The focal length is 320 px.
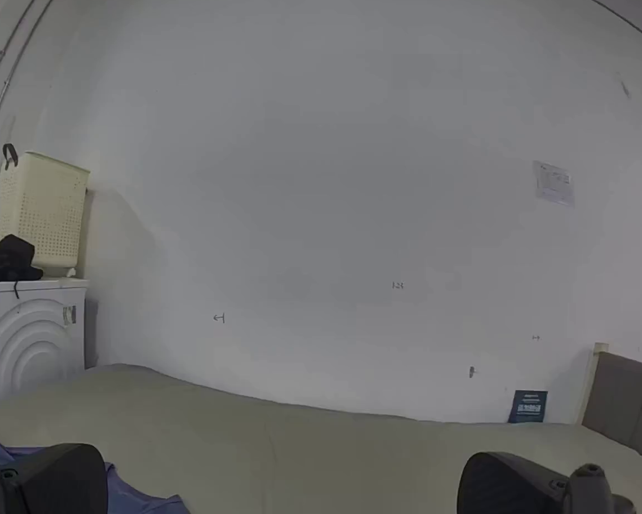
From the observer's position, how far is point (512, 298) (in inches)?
41.83

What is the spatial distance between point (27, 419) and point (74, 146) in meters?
1.459

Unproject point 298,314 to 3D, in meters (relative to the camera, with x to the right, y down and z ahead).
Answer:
(-0.078, 0.204, 1.107)

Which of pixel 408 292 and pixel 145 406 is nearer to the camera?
pixel 145 406

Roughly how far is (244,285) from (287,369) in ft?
1.144

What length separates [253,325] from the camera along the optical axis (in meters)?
1.115

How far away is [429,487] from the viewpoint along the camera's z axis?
1.799 ft

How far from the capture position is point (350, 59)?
1198 millimetres

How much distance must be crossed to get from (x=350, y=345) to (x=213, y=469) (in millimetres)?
657

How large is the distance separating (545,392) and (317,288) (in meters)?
1.036

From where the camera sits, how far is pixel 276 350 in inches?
43.20

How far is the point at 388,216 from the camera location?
3.684ft

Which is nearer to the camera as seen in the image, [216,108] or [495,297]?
[495,297]

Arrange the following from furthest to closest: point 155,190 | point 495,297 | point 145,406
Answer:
point 155,190 > point 495,297 > point 145,406

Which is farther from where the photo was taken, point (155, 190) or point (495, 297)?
point (155, 190)

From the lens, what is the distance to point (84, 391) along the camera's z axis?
28.37 inches

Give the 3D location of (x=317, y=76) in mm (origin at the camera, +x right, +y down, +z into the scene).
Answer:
(1, -756, 1198)

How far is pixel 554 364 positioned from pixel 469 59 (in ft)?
4.402

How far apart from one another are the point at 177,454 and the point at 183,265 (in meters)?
0.779

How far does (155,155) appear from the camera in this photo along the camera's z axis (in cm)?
123.3

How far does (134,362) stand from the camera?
3.764ft

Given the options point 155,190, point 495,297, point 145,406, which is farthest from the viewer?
point 155,190

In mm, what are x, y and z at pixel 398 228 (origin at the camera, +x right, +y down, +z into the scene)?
(277, -106, 1117)
